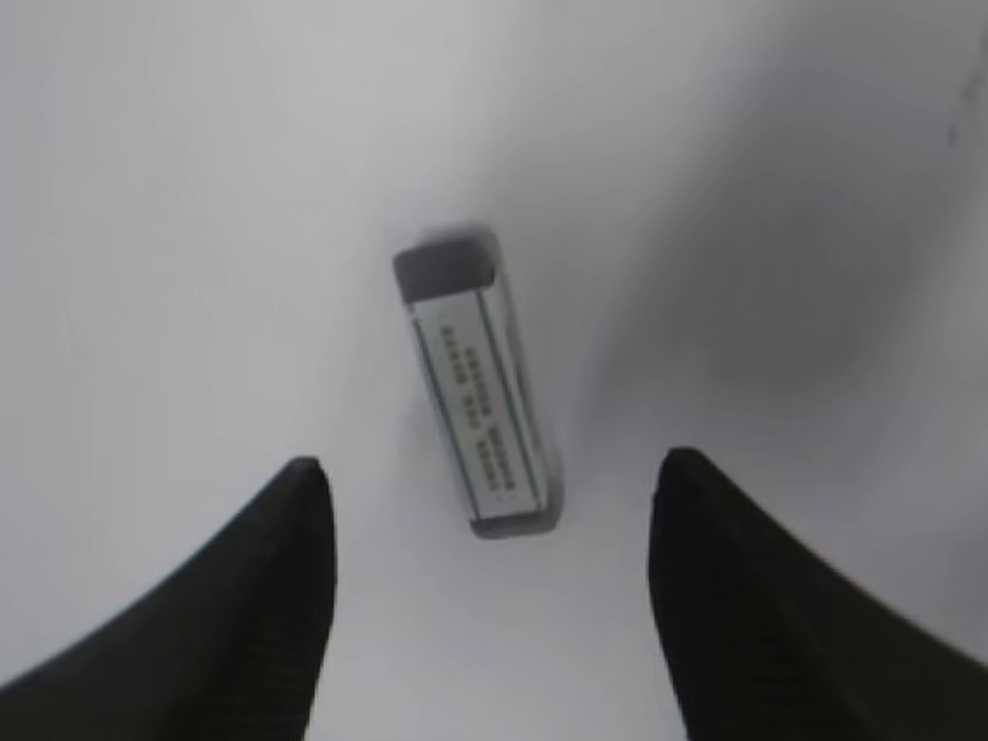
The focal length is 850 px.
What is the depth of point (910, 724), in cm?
6.2
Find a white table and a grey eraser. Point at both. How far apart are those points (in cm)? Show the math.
White table: at (153, 183), depth ≈ 14.6 cm
Grey eraser: at (473, 392), depth ≈ 14.6 cm
Offset across the image ≈ 6.5 cm
Depth offset = 14.6 − 14.6 = 0.0 cm
Total distance = √(offset across the image² + depth offset²) = √(6.5² + 0.0²) = 6.5 cm
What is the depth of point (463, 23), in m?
0.133
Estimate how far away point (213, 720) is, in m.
0.073
